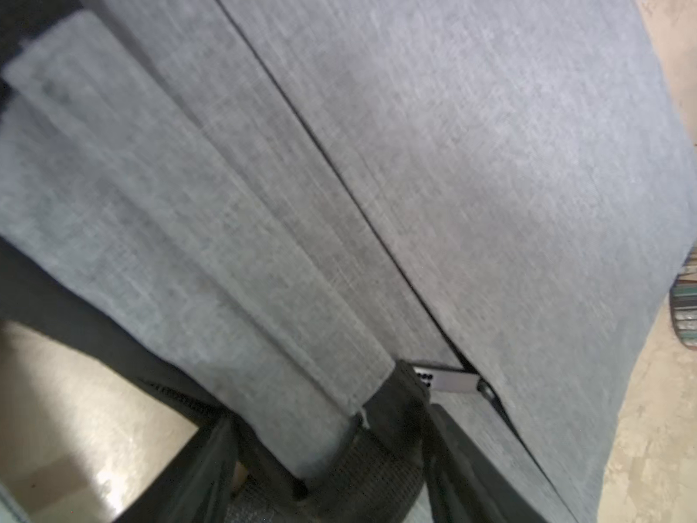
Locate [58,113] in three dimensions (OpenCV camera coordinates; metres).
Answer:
(-0.067, -0.032, 0.063)

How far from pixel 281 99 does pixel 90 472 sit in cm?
12.8

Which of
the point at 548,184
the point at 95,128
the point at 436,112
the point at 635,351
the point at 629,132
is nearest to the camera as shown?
the point at 95,128

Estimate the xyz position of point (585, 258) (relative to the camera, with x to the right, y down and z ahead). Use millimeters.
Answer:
(132, -2, 174)

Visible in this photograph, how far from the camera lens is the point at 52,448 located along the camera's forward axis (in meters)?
0.086

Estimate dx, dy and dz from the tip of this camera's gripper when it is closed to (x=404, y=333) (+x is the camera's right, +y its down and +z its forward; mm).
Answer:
(28, -23, 26)

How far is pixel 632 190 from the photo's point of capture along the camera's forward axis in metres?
0.199

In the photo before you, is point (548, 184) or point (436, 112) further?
point (548, 184)

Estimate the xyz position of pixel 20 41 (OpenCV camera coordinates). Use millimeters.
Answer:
(-71, -45, 59)

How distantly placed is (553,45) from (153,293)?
8.09 inches

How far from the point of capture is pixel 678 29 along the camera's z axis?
27.8 centimetres

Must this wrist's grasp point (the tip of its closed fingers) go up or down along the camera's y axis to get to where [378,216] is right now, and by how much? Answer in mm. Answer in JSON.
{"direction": "up", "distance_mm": 66}

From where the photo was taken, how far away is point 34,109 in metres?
0.062

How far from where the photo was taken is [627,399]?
0.763 feet

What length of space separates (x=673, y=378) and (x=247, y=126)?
0.380m

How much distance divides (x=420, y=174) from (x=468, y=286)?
0.166 feet

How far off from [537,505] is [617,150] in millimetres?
195

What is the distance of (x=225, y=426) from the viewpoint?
0.083 metres

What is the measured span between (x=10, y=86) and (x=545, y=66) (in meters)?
0.202

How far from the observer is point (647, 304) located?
0.230 meters

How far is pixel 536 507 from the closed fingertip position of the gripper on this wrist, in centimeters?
14.2

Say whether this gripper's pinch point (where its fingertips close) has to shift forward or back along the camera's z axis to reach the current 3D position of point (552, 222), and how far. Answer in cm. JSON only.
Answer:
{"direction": "forward", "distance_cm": 6.2}

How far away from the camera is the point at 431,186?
120 millimetres

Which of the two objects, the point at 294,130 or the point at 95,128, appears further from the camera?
the point at 294,130

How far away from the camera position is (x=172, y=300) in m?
0.083

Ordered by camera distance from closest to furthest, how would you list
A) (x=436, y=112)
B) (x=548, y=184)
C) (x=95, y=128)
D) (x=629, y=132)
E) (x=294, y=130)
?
(x=95, y=128), (x=294, y=130), (x=436, y=112), (x=548, y=184), (x=629, y=132)
